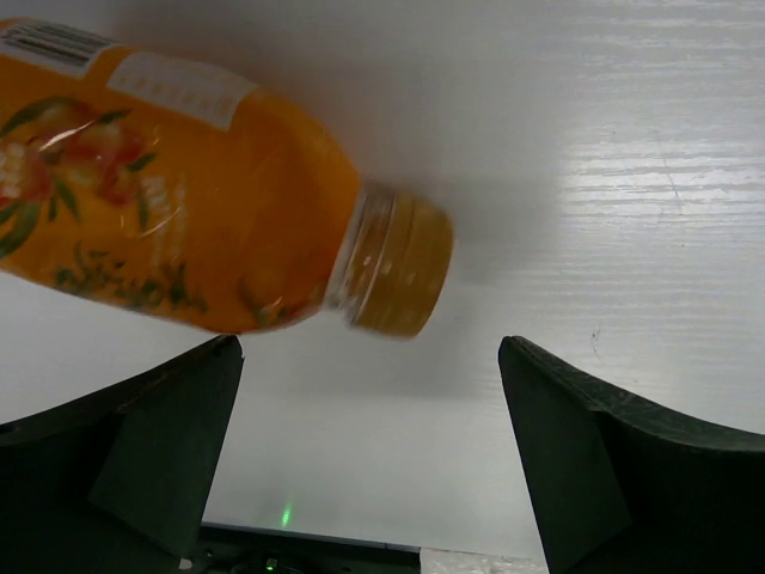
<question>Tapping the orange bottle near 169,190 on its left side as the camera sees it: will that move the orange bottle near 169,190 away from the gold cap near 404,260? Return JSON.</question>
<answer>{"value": "no"}</answer>
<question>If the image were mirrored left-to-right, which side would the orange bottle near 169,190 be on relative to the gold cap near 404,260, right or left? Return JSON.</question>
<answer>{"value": "right"}</answer>
